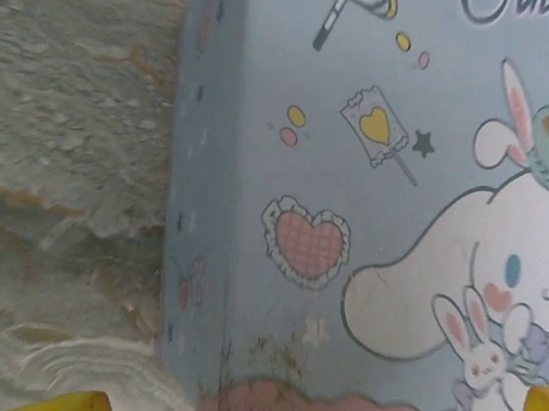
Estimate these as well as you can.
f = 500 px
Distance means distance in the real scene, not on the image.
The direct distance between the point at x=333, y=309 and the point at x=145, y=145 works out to 3.4 inches.
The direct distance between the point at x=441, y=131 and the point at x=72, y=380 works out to 4.8 inches.
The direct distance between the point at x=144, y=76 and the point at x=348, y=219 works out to 3.5 inches.
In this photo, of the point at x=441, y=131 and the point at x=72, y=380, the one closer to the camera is the point at x=441, y=131.
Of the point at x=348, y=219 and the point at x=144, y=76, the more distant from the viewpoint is the point at x=144, y=76.
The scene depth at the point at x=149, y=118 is 6.1 inches.
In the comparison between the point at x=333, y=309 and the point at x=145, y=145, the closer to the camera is the point at x=333, y=309.
